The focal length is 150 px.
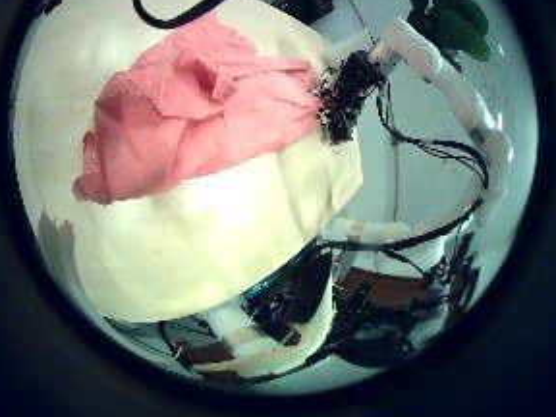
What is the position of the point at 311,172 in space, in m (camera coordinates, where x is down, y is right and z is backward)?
(-0.096, 0.097, -0.412)

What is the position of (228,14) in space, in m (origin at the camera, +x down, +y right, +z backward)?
(-0.385, -0.114, -0.103)

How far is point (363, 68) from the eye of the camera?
0.186 metres

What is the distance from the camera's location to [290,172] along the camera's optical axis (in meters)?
0.354

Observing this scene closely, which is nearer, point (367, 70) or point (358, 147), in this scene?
point (367, 70)

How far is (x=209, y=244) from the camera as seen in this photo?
26.8cm

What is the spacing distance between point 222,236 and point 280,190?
159mm

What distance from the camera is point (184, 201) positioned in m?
0.216

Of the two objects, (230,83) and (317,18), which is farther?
(317,18)

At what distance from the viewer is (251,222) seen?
1.039 ft

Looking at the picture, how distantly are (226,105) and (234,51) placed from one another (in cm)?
13.0

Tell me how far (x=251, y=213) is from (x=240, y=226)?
0.035 metres

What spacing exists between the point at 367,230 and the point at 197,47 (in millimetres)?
646

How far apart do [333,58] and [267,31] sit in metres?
0.328

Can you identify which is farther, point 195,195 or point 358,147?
point 358,147

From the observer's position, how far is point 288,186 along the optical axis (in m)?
0.360

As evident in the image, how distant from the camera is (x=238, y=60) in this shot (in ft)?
0.536

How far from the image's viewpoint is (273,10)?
146mm

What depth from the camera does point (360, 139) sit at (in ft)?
3.193

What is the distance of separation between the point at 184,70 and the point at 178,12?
7.16 inches

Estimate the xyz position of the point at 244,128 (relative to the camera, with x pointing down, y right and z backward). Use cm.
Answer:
(-12.5, -5.6, -20.9)
